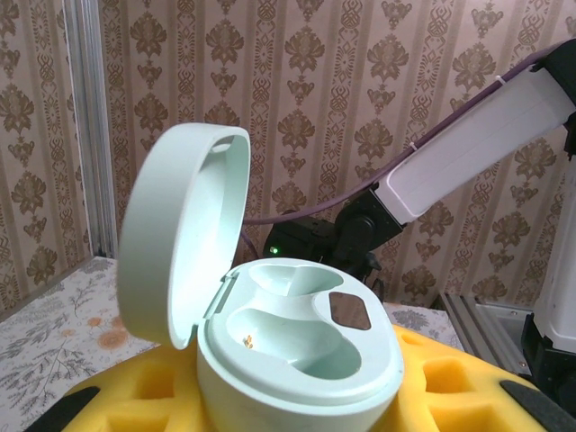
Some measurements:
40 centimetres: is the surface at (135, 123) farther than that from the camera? yes
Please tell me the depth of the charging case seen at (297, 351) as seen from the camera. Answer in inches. 3.0 inches
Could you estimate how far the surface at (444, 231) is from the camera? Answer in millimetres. 670 millimetres
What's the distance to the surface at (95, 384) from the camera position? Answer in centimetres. 6.5 centimetres
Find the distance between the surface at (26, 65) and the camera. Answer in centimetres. 54.3 centimetres
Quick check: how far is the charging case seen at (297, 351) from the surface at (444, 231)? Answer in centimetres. 66.3 centimetres
